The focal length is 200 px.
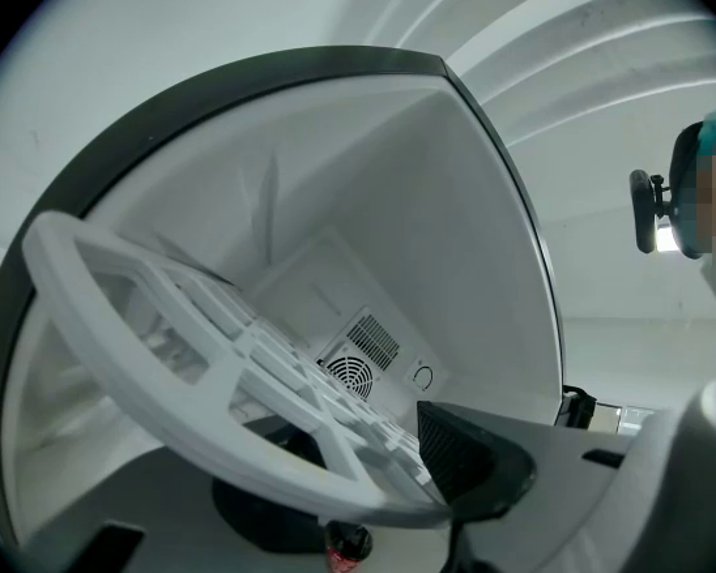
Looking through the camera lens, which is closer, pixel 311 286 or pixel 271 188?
pixel 271 188

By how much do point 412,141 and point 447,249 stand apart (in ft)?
0.288

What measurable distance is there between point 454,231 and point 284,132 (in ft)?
0.421

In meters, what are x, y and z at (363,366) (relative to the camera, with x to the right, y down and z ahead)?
(0.007, 0.111, 0.260)

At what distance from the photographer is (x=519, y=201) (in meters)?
0.097

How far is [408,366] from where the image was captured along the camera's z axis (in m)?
0.302

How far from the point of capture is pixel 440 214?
0.134 metres

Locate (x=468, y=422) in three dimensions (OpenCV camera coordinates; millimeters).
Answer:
(41, 51, 57)

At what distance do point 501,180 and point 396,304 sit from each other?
21.6 centimetres

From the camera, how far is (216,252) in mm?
84

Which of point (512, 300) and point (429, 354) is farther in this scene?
point (429, 354)

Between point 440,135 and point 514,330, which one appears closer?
point 440,135

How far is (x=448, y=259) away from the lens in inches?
6.30

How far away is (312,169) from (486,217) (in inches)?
4.32

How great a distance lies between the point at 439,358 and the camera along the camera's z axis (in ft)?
1.037

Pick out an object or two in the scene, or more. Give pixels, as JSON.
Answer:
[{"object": "white plastic grid shelf", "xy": [94, 319]}]

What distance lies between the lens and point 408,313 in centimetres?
28.4

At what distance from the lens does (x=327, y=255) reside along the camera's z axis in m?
0.261
